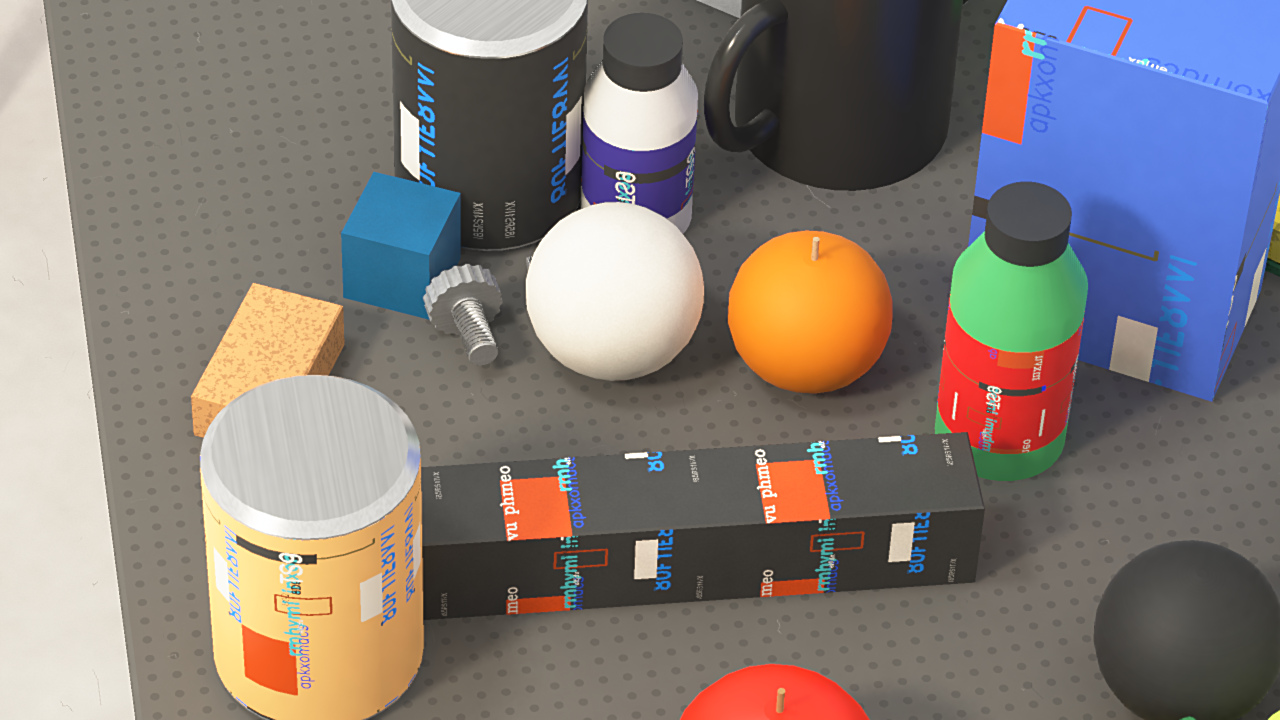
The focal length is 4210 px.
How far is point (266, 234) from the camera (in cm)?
163.6
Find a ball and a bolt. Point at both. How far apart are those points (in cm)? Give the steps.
Ball: at (614, 291), depth ≈ 154.0 cm
Bolt: at (466, 308), depth ≈ 158.6 cm
Difference across the image ≈ 5.6 cm
Depth difference = 158.6 - 154.0 = 4.6 cm
Straight-line distance = √(difference across the image² + depth difference²) = √(5.6² + 4.6²) = 7.2 cm
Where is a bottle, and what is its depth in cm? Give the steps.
Pixel: (1014, 334)
Edges: (947, 322), (1080, 340)
Apparent span = √((1080 - 947)² + (340 - 322)²) = 134 px
Actual span ≈ 4.8 cm
Depth = focal length × actual span / apparent span = 4210 × 4.8 / 134 = 150.8 cm
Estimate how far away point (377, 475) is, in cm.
140.5
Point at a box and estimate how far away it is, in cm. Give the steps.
Pixel: (699, 525)
Edges: (422, 543), (984, 507)
Apparent span = √((984 - 422)² + (543 - 507)²) = 563 px
Actual span ≈ 20.0 cm
Depth = focal length × actual span / apparent span = 4210 × 20.0 / 563 = 149.6 cm
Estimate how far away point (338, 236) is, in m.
1.637
